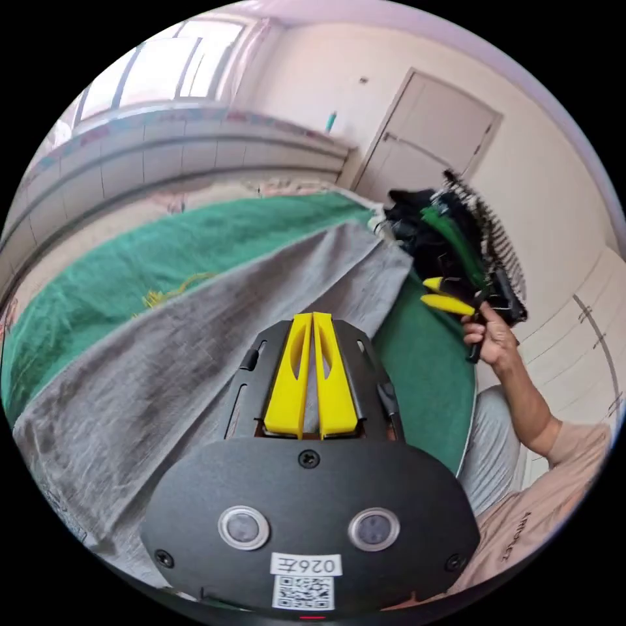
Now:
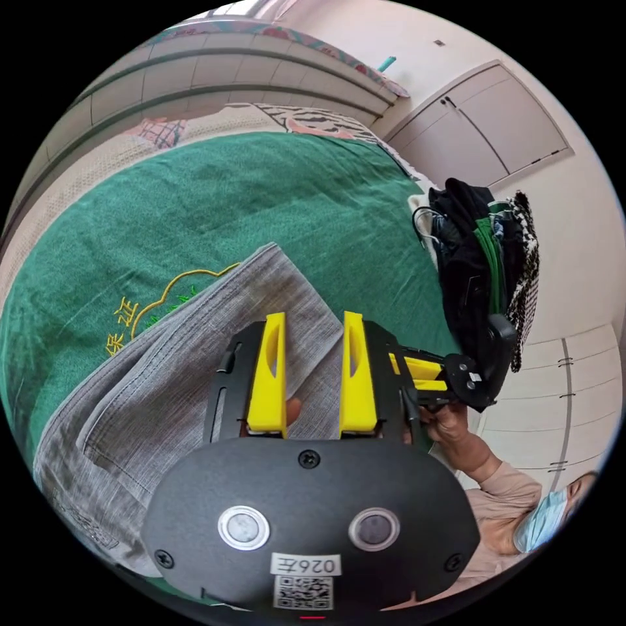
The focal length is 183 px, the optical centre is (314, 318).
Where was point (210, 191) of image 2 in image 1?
[213, 232]
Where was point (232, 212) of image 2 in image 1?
[230, 243]
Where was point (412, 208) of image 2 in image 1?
[372, 228]
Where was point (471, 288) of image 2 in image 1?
[443, 265]
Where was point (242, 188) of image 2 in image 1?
[235, 230]
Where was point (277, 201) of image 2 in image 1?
[260, 235]
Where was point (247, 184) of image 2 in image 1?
[238, 227]
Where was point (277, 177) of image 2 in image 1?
[258, 221]
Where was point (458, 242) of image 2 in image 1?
[415, 233]
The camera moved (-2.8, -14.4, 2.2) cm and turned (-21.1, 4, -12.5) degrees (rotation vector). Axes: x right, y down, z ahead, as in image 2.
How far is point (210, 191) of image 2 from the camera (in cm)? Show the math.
Same point in image 1: (213, 232)
Lens distortion: too large to triangulate
Estimated depth ≈ 19.5 cm
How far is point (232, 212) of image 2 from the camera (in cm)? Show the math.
Same point in image 1: (230, 243)
Lens distortion: too large to triangulate
Estimated depth ≈ 21.3 cm
